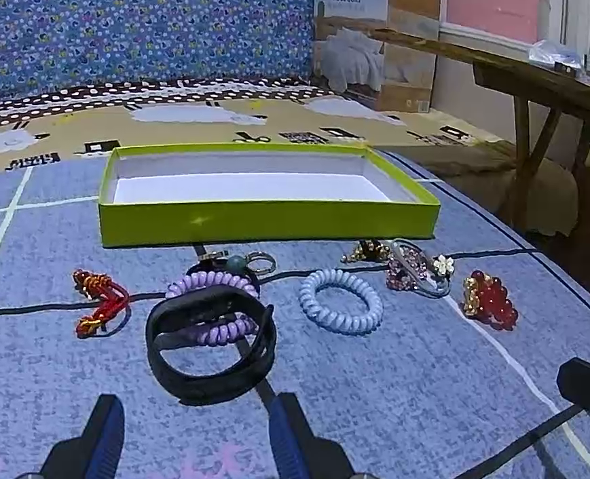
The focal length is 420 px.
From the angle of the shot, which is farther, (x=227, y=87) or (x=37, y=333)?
(x=227, y=87)

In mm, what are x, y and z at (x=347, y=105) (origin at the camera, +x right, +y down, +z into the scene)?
(189, -445, 1345)

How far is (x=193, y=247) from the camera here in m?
0.289

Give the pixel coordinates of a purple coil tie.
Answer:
(208, 281)

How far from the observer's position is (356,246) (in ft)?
1.044

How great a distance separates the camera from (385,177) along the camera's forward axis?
43.4 centimetres

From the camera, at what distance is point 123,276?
247mm

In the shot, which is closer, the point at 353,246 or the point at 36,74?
the point at 353,246

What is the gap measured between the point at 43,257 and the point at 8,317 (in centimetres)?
7.2

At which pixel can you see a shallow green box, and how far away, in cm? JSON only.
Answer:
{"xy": [269, 221], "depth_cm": 30.2}

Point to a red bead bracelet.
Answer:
(491, 299)

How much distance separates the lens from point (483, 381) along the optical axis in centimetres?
20.7

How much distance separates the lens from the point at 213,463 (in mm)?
141

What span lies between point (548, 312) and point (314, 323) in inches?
7.86

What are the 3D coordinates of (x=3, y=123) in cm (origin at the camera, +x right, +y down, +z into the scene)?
(-75.6, -34.6, 89.8)

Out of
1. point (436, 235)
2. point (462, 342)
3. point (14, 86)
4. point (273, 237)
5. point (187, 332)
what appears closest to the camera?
point (187, 332)

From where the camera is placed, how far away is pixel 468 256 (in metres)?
0.338

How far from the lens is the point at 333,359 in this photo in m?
0.207

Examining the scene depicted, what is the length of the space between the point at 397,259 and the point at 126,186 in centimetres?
25.7

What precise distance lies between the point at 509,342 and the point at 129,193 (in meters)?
0.333

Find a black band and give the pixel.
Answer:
[211, 350]

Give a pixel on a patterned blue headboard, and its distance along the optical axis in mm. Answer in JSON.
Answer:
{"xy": [106, 1], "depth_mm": 1132}

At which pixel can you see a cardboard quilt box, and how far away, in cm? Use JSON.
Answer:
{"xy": [374, 34], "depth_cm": 71.0}
